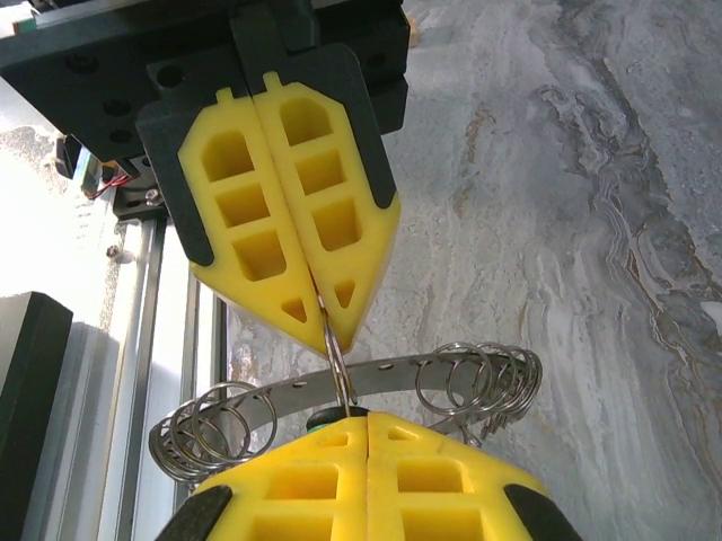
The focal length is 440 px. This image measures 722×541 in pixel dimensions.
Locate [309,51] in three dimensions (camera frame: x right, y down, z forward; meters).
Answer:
(-0.012, -0.051, 0.101)

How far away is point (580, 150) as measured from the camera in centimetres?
32.9

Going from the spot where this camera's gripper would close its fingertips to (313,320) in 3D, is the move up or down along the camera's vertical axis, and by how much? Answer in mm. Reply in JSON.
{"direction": "up", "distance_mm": 24}

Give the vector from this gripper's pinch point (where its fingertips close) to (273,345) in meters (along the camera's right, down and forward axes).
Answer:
(-0.056, 0.010, 0.177)

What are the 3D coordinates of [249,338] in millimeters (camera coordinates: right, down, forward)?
(-70, 42, 275)

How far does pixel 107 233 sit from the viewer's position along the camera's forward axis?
0.33 metres

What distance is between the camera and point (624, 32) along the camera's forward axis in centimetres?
40.0

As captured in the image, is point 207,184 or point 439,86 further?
point 439,86

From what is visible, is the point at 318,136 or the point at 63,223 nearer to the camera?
the point at 318,136

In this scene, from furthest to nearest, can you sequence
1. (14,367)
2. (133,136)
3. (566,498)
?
(14,367)
(566,498)
(133,136)

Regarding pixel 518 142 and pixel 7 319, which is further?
pixel 518 142

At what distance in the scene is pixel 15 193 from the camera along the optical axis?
14.42 inches

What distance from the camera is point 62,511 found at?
9.14 inches

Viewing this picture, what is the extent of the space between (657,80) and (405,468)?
42.1cm

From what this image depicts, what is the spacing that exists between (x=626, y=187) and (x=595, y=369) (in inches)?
5.58

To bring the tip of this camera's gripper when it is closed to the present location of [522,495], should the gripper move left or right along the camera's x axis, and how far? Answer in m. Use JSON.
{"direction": "right", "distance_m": 0.021}

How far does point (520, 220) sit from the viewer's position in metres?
0.30

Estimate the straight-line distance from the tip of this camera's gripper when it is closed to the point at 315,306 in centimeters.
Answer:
3.1

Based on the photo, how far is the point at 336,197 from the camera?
0.10 metres

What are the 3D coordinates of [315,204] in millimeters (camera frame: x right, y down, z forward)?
(-11, -15, 101)

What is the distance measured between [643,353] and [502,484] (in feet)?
0.75

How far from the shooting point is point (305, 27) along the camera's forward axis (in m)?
0.10

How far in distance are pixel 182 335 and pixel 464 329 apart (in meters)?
0.18

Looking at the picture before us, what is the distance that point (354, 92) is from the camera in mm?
102

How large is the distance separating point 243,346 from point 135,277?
101 millimetres

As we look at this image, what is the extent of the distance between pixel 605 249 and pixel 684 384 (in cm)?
9.1

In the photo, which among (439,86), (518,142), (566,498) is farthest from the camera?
(439,86)
